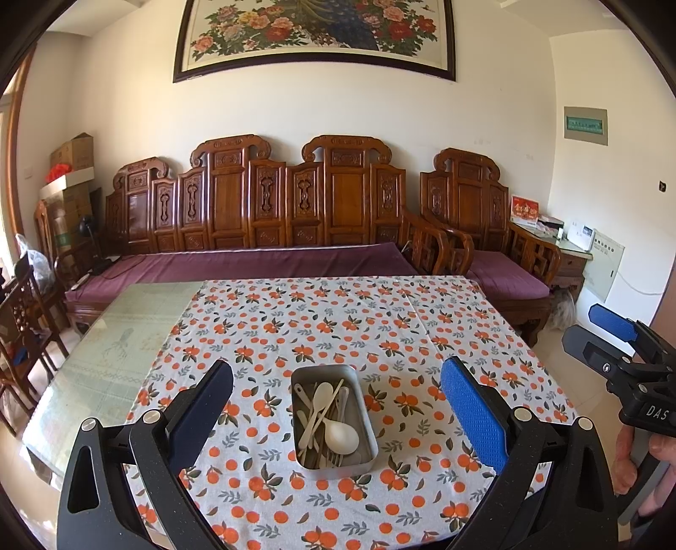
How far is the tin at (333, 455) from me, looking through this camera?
35.8 cm.
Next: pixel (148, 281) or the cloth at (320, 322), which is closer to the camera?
The cloth at (320, 322).
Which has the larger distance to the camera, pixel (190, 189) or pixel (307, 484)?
Pixel (190, 189).
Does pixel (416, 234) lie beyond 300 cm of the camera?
No.
